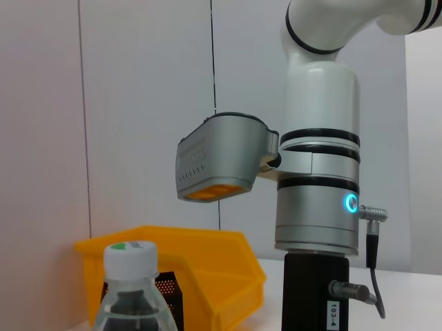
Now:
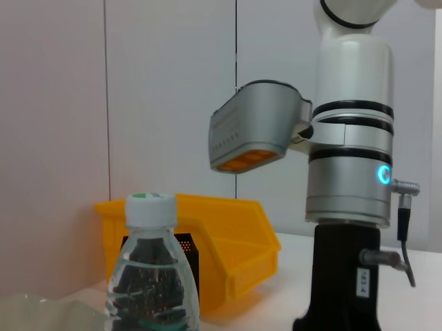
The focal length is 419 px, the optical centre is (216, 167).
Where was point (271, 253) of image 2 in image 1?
[257, 285]
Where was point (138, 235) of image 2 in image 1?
[118, 288]
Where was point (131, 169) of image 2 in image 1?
[112, 204]
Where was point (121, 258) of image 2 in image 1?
[103, 311]
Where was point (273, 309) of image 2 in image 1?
out of view
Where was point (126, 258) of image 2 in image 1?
[108, 311]
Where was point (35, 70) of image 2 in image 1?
[11, 111]
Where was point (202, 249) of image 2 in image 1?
[186, 288]
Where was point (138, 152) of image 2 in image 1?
[118, 185]
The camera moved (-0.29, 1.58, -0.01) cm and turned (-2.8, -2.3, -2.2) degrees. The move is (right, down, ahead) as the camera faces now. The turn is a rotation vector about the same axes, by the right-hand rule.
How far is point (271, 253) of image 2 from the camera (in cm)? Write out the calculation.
Same point in image 1: (257, 285)
Lens distortion: small
Without the rotation = (257, 285) rotated by (2.8, 2.3, 2.2) degrees = (269, 265)
Disparity in y = 265 − 253 = 12 px
Pixels from centre = 265 − 167 = 98 px
Depth = (focal length × move down − pixels from centre × move ahead) ÷ disparity = (419 × 1.58 − 98 × (-0.01)) ÷ 12 = (662.02 − (-0.98)) ÷ 12 = 663 ÷ 12 = 55.2 cm
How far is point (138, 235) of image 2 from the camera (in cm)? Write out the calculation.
Same point in image 1: (118, 288)
Lens distortion: small
Without the rotation = (118, 288) rotated by (2.8, 2.3, 2.2) degrees = (133, 262)
Disparity in y = 262 − 235 = 27 px
Pixels from centre = 262 − 167 = 95 px
Depth = (focal length × move down − pixels from centre × move ahead) ÷ disparity = (419 × 1.58 − 95 × (-0.01)) ÷ 27 = (662.02 − (-0.95)) ÷ 27 = 662.97 ÷ 27 = 24.6 cm
